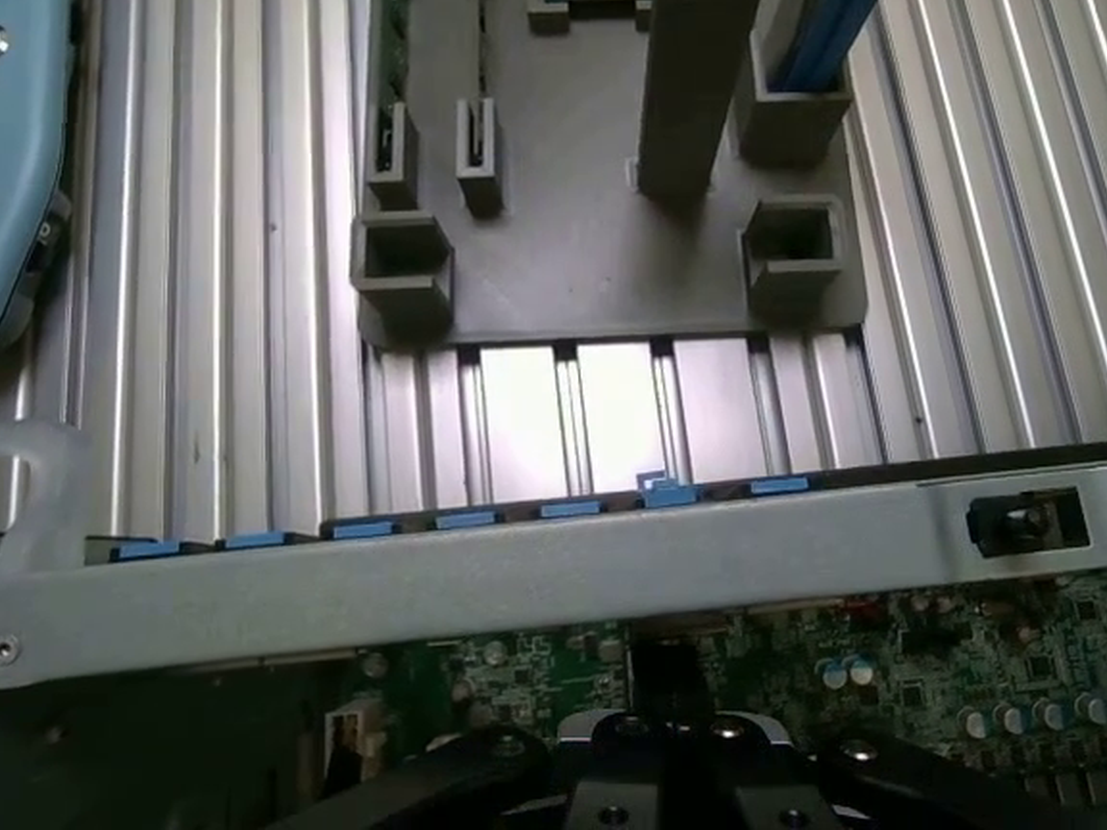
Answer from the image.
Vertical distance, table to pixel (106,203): 0 cm.
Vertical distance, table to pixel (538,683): 2 cm.
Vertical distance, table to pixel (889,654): 2 cm.
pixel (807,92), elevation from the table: 5 cm.
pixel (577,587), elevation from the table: 17 cm.
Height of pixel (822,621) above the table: 2 cm.
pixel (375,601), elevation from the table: 17 cm.
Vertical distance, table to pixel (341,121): 0 cm.
